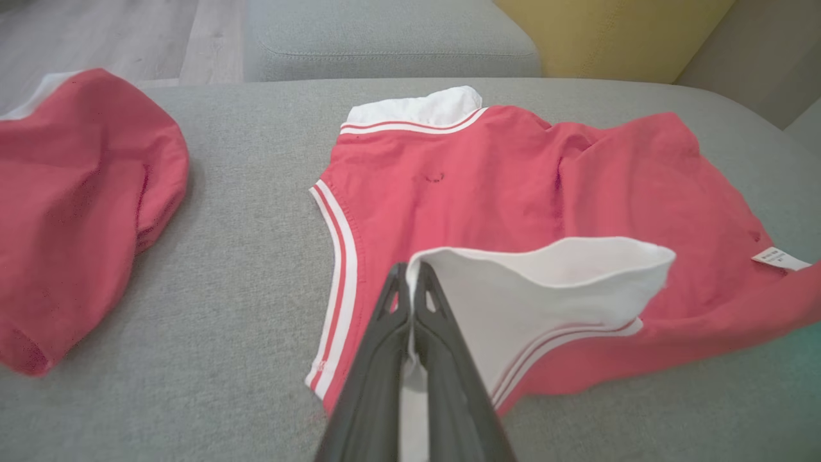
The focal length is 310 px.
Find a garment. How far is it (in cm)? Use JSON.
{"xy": [92, 143], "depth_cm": 18.5}
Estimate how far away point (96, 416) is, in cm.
15.2
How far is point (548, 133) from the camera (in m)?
0.30
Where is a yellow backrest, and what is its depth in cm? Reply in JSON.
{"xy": [605, 39], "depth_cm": 57.0}
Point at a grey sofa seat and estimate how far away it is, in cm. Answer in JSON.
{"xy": [315, 39], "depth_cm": 49.3}
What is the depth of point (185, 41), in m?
1.13
